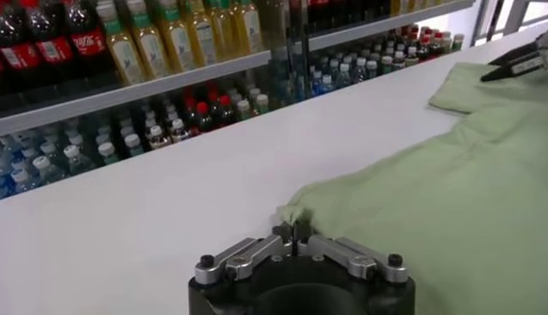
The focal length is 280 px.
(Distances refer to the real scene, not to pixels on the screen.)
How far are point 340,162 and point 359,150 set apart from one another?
0.03 metres

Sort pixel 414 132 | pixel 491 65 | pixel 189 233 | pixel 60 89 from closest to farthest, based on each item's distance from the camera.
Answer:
pixel 189 233
pixel 414 132
pixel 491 65
pixel 60 89

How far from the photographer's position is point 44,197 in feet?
1.00

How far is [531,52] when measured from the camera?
412 mm

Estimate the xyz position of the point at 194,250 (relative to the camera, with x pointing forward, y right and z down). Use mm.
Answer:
(232, -65, 77)

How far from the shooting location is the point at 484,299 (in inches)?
7.07

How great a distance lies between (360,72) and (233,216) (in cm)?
100.4

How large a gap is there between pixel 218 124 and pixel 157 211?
68.9cm

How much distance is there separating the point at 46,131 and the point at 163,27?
0.49m

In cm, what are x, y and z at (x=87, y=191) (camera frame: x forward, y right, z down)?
(30.8, -20.4, 3.7)

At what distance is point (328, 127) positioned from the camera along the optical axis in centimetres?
36.3

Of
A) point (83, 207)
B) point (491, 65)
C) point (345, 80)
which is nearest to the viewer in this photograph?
point (83, 207)

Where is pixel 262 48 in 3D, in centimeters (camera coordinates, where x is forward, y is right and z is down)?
(89.2, -3.5, -34.0)

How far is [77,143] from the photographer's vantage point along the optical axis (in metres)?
0.82

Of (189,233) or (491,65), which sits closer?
(189,233)

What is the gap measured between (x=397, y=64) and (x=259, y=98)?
23.92 inches

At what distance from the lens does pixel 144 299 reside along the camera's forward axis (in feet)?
0.66

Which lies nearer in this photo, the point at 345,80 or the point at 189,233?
the point at 189,233

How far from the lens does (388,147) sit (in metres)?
0.32

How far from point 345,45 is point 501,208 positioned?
3.828 feet

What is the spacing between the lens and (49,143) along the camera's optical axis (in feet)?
2.69

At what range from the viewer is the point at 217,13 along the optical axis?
800mm

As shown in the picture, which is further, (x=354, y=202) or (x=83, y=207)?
(x=83, y=207)
